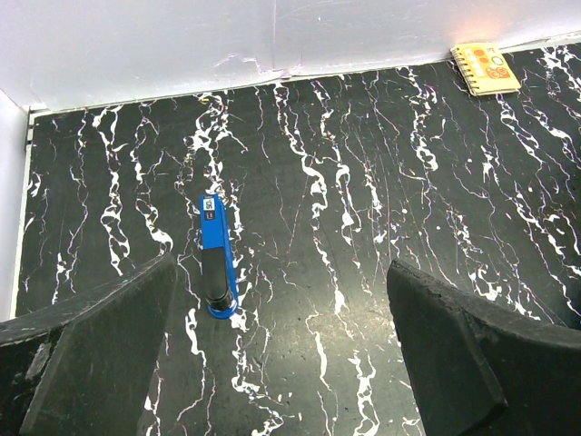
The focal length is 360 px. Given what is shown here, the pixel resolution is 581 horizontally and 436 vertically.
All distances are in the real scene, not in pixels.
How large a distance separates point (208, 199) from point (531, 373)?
1.344 ft

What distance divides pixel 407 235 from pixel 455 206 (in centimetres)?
8.5

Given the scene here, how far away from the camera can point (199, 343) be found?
408mm

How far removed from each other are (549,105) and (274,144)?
44.6cm

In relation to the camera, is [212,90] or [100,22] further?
[212,90]

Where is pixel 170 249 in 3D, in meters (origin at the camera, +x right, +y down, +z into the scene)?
(-0.145, 0.037, 0.454)

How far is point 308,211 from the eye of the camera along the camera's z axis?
47.9 centimetres

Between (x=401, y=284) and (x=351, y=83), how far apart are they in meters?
0.51

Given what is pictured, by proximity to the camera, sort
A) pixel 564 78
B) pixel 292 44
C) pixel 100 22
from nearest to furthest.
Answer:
pixel 100 22, pixel 292 44, pixel 564 78

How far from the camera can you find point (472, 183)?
19.78 inches

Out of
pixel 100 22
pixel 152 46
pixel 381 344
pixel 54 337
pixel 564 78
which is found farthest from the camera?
pixel 564 78

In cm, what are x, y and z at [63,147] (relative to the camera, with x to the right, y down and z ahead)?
(-32.1, -10.6, 51.2)

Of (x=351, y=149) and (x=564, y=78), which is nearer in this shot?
(x=351, y=149)

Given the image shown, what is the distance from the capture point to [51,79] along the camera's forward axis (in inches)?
19.91

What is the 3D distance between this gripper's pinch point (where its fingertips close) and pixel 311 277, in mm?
300

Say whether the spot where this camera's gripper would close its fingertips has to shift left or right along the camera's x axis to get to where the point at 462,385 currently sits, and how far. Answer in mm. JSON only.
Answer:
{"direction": "right", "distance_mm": 45}

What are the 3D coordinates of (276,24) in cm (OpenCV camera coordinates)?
(-1.1, -27.5, 49.8)

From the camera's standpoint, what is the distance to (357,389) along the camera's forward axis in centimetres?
39.2

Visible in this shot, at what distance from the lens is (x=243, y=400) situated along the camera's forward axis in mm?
386

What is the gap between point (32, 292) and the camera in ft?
1.40

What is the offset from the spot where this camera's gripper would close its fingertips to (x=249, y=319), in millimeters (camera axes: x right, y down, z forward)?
(-39, 98, 272)

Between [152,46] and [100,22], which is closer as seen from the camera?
[100,22]

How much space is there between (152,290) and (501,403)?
10.5 cm

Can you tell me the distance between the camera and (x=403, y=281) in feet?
0.42

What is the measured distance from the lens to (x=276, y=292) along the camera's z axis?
43.4 centimetres

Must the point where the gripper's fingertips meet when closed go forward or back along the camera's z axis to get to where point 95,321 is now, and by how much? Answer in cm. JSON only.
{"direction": "back", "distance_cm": 6.2}

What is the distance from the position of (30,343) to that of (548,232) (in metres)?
0.57
